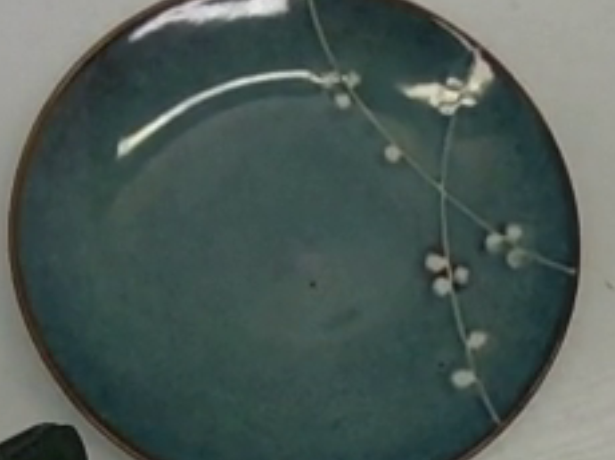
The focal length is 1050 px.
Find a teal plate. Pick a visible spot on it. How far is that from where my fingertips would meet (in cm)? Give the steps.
Where the fingertips would meet: at (393, 447), depth ≈ 14.9 cm
Teal plate: at (295, 239), depth ≈ 39.6 cm
Forward = object depth − fingertip depth = 39.6 − 14.9 = 24.7 cm
Right of the fingertips ≈ -4.7 cm
Down from the fingertips ≈ -5.2 cm
Distance = √(forward² + right² + down²) = √(24.7² + (-4.7)² + (-5.2)²) = 25.7 cm
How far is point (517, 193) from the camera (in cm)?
41.1
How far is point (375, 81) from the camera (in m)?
0.417
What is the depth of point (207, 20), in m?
0.403
